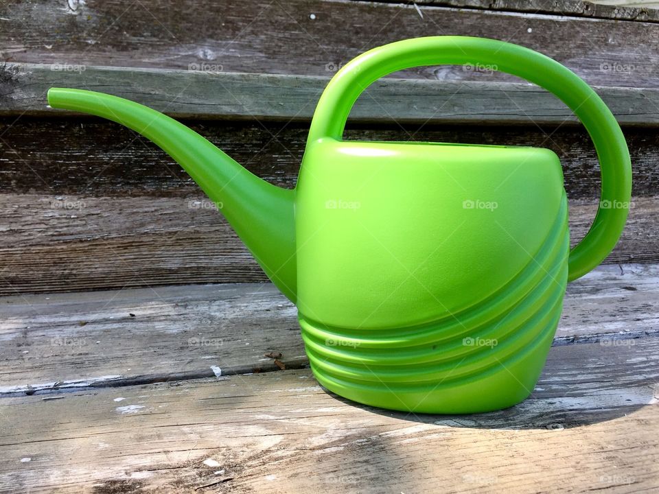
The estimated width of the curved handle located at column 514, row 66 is 0.19 meters.
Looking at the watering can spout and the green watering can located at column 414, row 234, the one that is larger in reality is the green watering can.
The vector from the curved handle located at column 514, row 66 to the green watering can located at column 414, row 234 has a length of 0.14 meters.
